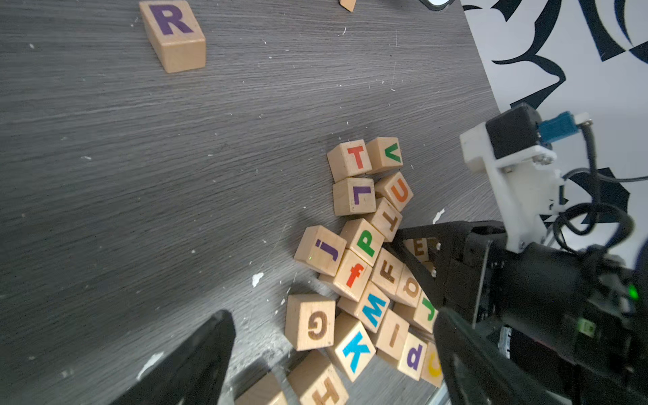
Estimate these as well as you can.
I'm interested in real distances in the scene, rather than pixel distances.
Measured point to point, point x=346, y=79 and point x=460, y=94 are two hundred forty-seven millimetres apart.
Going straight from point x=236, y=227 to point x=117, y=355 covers ninety-five millimetres.
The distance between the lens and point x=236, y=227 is one hundred seventy-nine millimetres.
